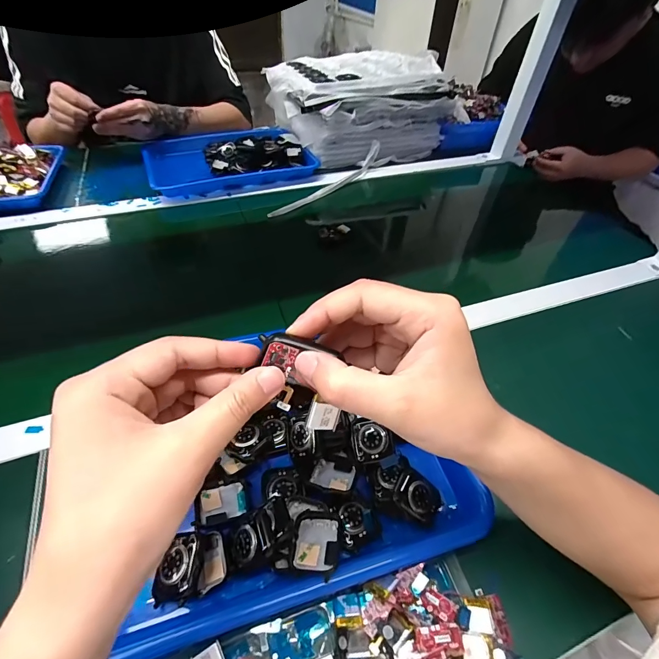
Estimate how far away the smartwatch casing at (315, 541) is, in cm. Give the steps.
Edges: (325, 512), (325, 579)
Real size ≈ 5.0 cm
Size in pixels = 579 − 512 = 67 px
Focal length ≈ 370 px
Depth = focal length × real size / size in pixels = 370 × 5.0 / 67 = 27.6 cm
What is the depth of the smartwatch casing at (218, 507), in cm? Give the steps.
Edges: (196, 512), (246, 499)
Real size ≈ 4.3 cm
Size in pixels = √((246 − 196)² + (512 − 499)²) = 52 px
Depth = focal length × real size / size in pixels = 370 × 4.3 / 52 = 30.6 cm
